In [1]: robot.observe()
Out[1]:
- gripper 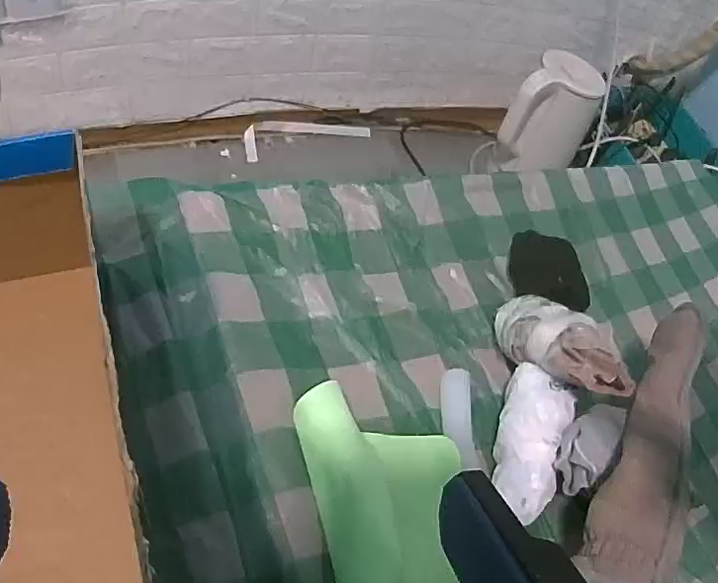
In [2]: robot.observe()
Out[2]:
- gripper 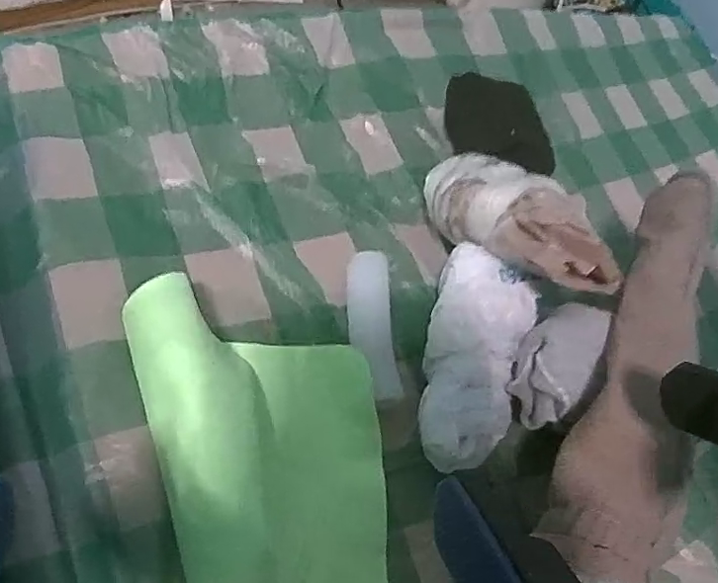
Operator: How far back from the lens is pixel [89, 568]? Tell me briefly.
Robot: Approximately 18.0 cm.
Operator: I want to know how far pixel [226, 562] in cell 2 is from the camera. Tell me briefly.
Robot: Roughly 17.9 cm from the viewpoint.
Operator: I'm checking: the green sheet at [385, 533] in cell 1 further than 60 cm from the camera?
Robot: No.
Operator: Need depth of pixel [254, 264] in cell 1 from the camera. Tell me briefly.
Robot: Depth: 37.9 cm.
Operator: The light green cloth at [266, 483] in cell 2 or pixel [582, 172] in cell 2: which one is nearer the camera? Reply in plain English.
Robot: The light green cloth at [266, 483] in cell 2, by the look of it.
